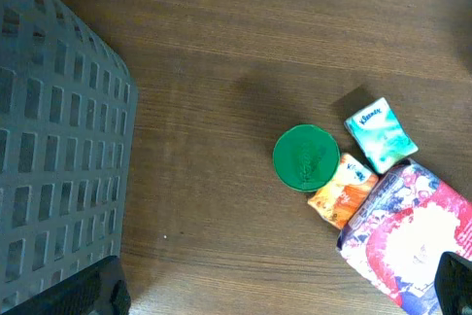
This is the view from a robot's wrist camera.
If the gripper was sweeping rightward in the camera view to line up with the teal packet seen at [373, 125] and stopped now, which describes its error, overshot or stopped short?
Stopped short.

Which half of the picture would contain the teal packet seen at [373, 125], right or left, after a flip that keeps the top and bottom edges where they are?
Left.

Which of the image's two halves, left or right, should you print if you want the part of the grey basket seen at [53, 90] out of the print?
Right.

